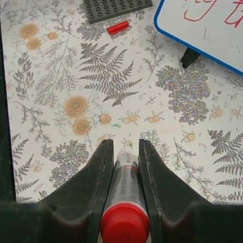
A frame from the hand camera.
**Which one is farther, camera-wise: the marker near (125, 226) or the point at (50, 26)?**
the point at (50, 26)

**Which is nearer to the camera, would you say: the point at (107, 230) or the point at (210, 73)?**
the point at (107, 230)

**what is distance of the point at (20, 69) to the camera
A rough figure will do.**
about 599 millimeters

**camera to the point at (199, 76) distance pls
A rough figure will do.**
about 534 millimeters

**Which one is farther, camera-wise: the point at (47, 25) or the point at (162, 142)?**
the point at (47, 25)

